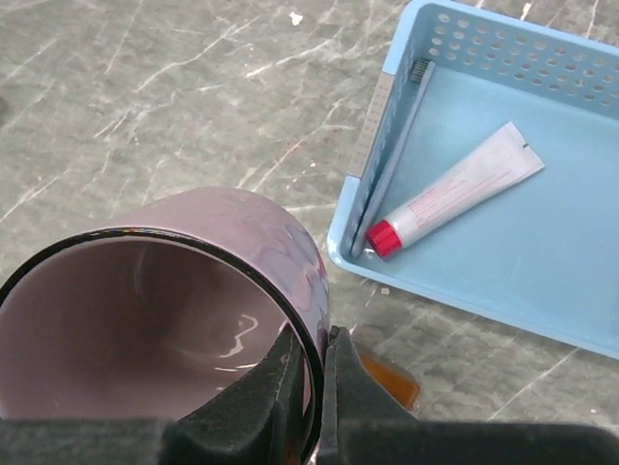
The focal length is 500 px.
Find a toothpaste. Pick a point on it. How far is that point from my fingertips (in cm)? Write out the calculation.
Where the fingertips would meet: pixel (317, 334), depth: about 14.9 cm
Toothpaste: pixel (504, 160), depth: about 41.8 cm
Forward = object depth - fingertip depth = 41.8 - 14.9 = 26.9 cm
Right of the fingertips: about 14.7 cm
Down from the fingertips: about -11.3 cm
Straight-line distance = sqrt(forward^2 + right^2 + down^2) = sqrt(26.9^2 + 14.7^2 + (-11.3)^2) = 32.7 cm
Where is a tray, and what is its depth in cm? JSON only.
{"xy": [585, 259], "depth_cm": 42.1}
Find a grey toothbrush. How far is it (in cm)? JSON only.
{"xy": [423, 67], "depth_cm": 43.0}
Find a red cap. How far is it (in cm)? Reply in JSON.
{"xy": [383, 237], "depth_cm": 40.2}
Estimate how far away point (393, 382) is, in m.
0.332
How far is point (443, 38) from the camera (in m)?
0.396
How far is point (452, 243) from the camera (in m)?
0.426
